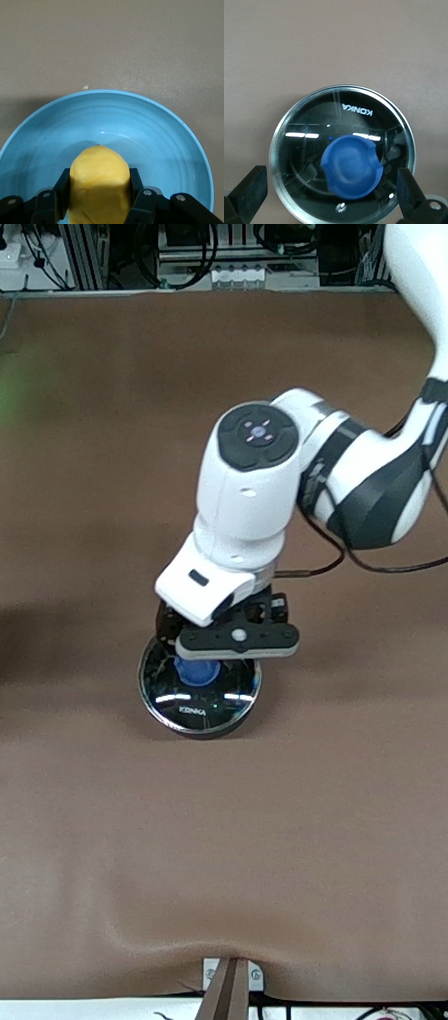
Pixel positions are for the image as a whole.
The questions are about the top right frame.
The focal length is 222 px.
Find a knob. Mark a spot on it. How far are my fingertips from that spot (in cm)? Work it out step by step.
Where the fingertips would meet: at (332, 180), depth ≈ 16.4 cm
Knob: at (351, 165), depth ≈ 21.4 cm
Ahead = object depth - fingertip depth = 21.4 - 16.4 = 5.0 cm
Right of the fingertips ≈ 1.5 cm
Down from the fingertips ≈ 0.5 cm
Distance = √(ahead² + right² + down²) = √(5.0² + 1.5² + 0.5²) = 5.2 cm
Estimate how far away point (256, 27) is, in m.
0.340
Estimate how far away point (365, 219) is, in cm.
25.8
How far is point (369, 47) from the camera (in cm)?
36.2
